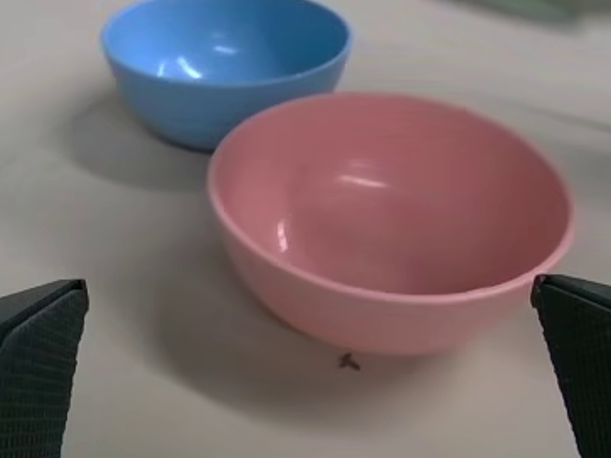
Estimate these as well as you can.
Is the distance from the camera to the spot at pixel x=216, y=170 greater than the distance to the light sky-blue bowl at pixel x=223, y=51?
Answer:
No
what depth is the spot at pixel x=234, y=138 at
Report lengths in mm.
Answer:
Roughly 277 mm from the viewpoint.
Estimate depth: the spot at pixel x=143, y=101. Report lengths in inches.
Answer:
I'd estimate 13.1 in.
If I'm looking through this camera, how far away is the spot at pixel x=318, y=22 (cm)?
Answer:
The camera is 38.7 cm from the spot at pixel x=318, y=22.
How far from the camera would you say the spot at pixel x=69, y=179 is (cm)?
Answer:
About 34.8 cm.
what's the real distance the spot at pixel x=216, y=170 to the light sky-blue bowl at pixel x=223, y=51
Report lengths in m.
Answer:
Estimated: 0.190 m.
